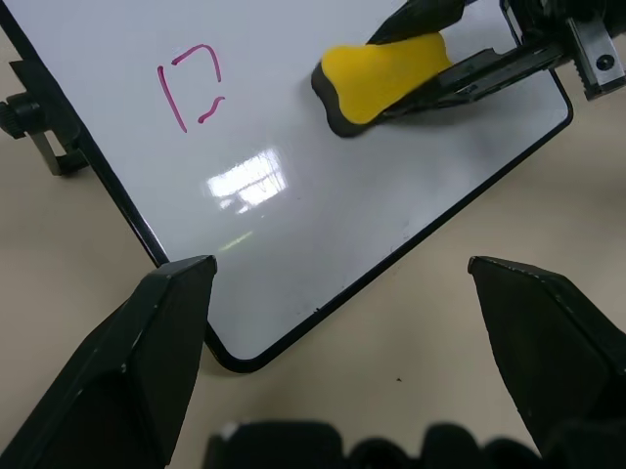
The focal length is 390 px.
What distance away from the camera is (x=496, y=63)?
0.17 metres

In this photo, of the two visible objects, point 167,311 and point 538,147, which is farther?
point 538,147

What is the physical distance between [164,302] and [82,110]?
98mm

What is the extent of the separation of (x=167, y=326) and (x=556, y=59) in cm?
19.6

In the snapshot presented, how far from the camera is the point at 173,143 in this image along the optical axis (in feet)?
0.47

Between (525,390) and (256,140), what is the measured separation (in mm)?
127

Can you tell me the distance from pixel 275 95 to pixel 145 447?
0.14 m

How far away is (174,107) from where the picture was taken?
145 mm

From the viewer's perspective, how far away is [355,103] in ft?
0.55

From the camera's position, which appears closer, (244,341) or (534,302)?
(534,302)

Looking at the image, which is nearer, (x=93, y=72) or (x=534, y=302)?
(x=534, y=302)

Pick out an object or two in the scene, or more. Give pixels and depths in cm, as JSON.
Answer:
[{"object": "small broken purple-red square", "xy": [194, 88], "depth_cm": 15.0}]

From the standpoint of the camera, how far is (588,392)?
0.203ft

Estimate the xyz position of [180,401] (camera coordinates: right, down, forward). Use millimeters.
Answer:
(-26, 33, 76)

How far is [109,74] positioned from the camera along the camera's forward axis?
13.6 centimetres

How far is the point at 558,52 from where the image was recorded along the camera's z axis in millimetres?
169

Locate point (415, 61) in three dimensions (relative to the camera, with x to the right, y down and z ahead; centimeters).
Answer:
(4.8, -8.3, 18.1)

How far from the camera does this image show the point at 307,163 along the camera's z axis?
16.8cm
